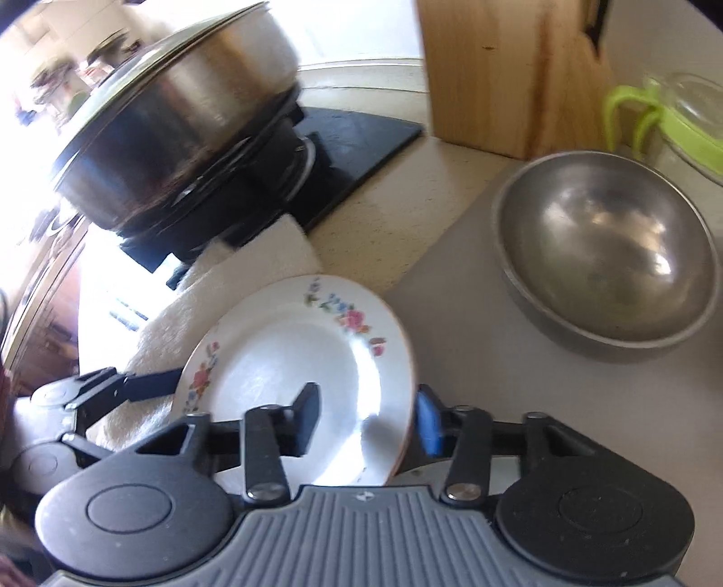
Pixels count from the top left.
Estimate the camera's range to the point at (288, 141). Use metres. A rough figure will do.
0.28 m

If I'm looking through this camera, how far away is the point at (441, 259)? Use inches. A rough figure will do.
8 in

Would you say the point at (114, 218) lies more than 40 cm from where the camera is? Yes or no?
no

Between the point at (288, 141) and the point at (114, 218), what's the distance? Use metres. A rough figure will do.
0.17 m

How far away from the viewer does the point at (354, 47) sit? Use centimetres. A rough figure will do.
36 cm

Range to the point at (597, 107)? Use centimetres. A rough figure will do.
14 cm

